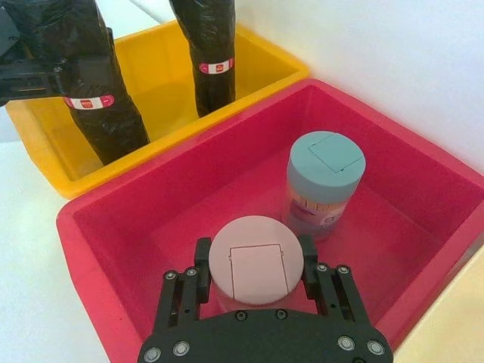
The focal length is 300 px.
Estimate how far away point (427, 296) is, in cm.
14.8
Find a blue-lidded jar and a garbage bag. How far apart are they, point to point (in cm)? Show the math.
Blue-lidded jar: pixel (327, 165), depth ≈ 18.9 cm
Garbage bag: pixel (207, 20), depth ≈ 23.7 cm
Gap across the image ≈ 14.5 cm
Depth gap = 23.7 - 18.9 = 4.8 cm
Total distance = √(gap across the image² + depth gap²) = √(14.5² + 4.8²) = 15.3 cm
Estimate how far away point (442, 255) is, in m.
0.164
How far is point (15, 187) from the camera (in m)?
0.278
